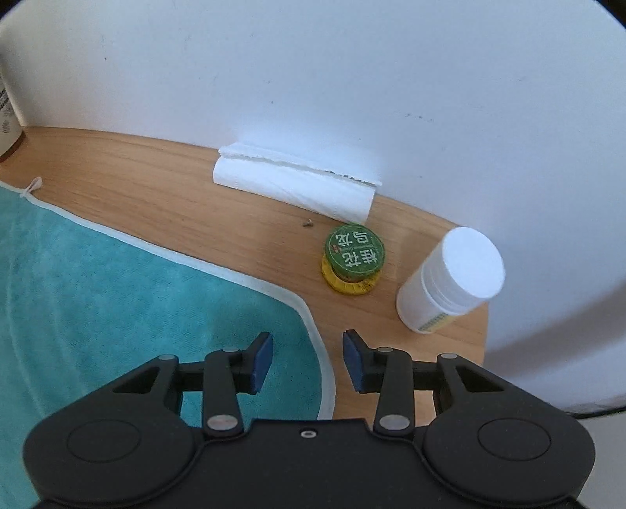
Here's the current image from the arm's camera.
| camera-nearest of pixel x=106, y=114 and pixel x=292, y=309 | Pixel x=292, y=309. |
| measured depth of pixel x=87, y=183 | 22 cm. |
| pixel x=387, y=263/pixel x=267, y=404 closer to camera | Pixel x=267, y=404. |
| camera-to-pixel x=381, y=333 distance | 19 cm. |
